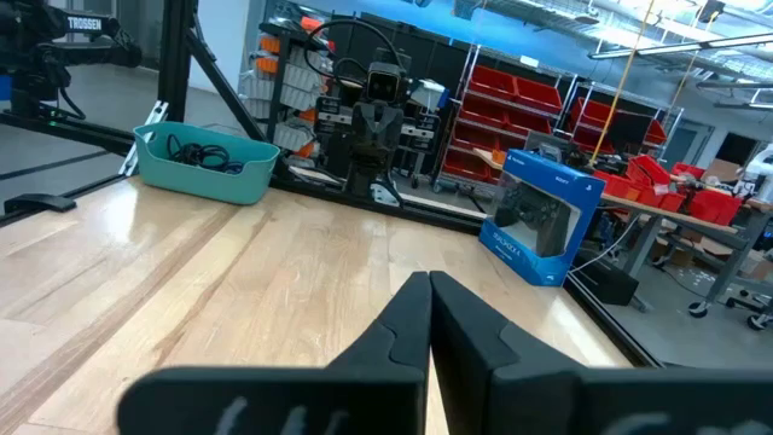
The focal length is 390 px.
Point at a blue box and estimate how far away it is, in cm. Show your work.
Location: (548, 197)
Edge pixels: (516, 271), (559, 163)
Apparent span = √((559 - 516)² + (271 - 163)²) = 116 px
True span ≈ 17.9 cm
Depth = focal length · true span / apparent span = 390 · 17.9 / 116 = 60.2 cm
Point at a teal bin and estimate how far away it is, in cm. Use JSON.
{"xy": [239, 189], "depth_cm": 58.0}
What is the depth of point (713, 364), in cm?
221.0
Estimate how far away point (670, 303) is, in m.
2.907
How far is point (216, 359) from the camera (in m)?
0.300
